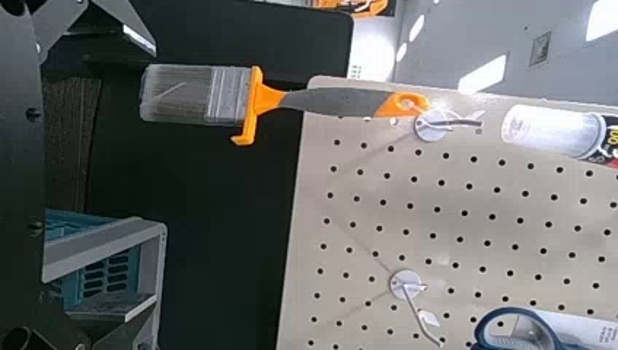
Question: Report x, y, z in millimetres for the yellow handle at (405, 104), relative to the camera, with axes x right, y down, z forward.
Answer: (74, -58, 247)

